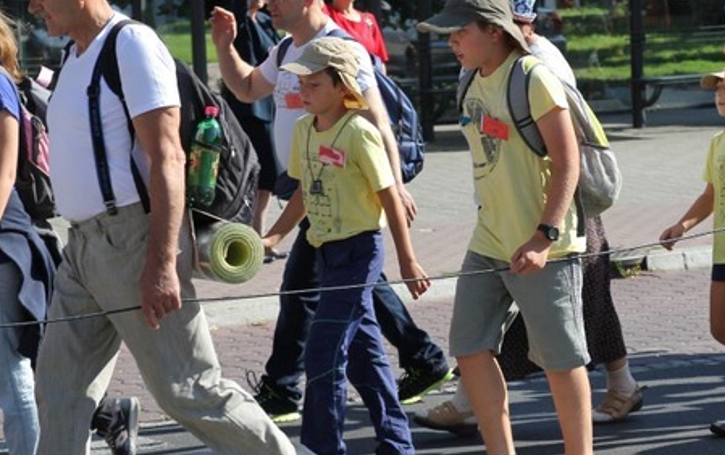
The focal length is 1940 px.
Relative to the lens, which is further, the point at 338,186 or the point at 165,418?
the point at 165,418

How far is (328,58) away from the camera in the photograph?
6.66 metres

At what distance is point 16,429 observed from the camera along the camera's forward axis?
6.46 meters

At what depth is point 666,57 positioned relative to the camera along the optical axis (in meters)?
21.4

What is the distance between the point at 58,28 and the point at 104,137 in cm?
41

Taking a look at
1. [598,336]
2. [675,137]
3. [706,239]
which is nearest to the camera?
[598,336]

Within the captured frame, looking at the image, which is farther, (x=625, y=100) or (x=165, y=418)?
(x=625, y=100)

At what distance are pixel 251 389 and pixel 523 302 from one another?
9.03ft

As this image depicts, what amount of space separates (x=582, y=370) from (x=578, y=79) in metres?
15.4

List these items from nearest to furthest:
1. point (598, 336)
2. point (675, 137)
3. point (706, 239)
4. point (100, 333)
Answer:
point (100, 333), point (598, 336), point (706, 239), point (675, 137)

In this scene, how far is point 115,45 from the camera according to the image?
5.68m

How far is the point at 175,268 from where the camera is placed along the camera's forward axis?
5.64 meters

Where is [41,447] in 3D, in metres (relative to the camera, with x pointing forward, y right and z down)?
(5.88, -0.97, 0.66)

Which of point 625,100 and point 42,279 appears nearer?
point 42,279

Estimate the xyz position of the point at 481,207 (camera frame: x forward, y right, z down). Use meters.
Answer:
(6.52, 0.40, -0.07)

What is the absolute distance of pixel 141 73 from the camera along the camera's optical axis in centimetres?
561

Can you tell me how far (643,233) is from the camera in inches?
517

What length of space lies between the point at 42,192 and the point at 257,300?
15.0ft

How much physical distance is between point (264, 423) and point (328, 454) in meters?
0.82

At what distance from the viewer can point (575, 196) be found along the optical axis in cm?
655

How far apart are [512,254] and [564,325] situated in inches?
11.2

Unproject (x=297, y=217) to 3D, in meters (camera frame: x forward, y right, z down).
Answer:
(7.57, -0.25, -0.04)

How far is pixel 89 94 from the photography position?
567 cm
